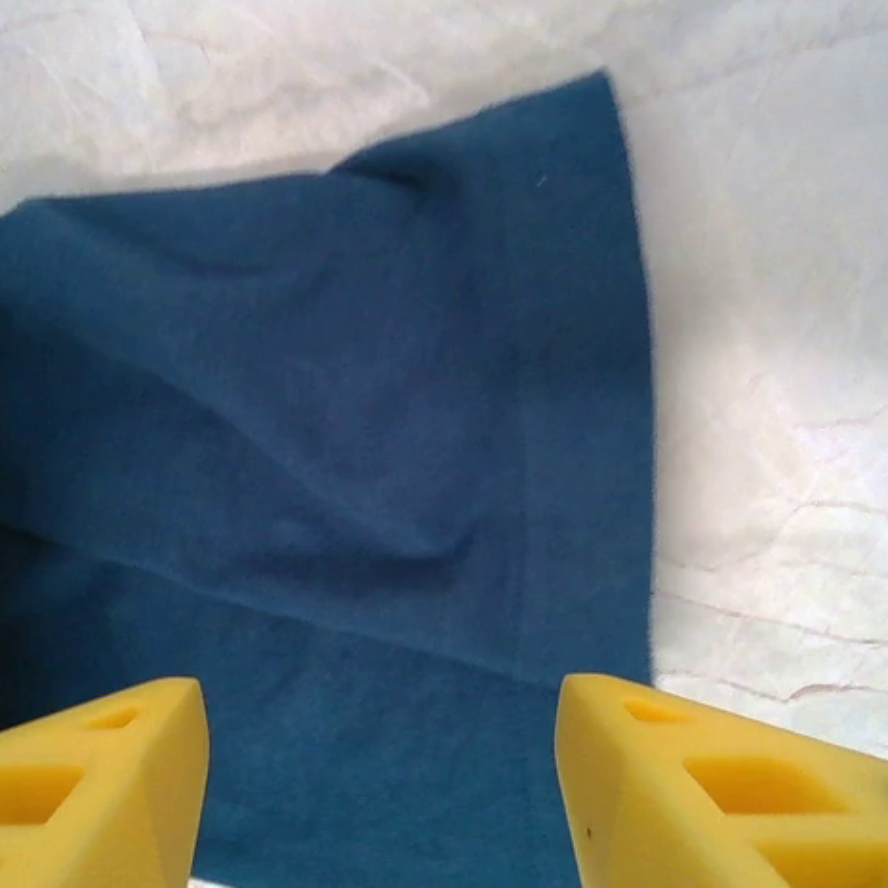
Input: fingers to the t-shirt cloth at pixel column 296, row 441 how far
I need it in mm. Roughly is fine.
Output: ~96 millimetres
